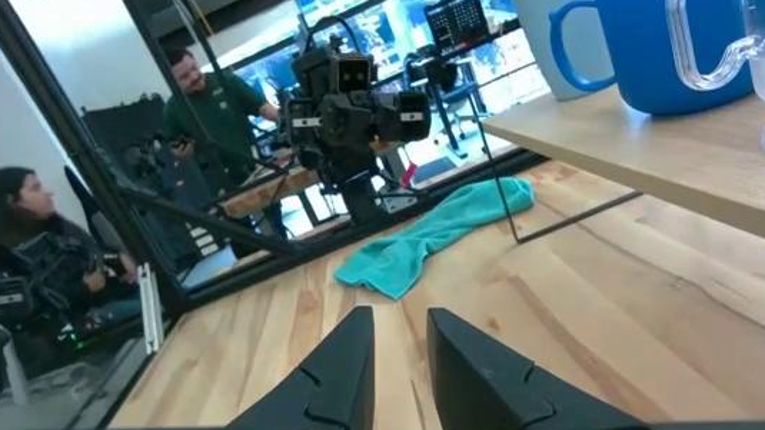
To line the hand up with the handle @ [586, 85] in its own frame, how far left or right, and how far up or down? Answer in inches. 5.6 in right; 1.9 in up
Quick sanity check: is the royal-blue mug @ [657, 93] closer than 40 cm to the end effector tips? Yep
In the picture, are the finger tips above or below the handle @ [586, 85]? Below
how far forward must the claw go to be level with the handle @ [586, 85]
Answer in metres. About 0.243 m
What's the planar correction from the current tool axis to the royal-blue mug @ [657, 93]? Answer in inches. 6.1 in right; 1.8 in up
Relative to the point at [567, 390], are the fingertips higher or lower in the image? Higher
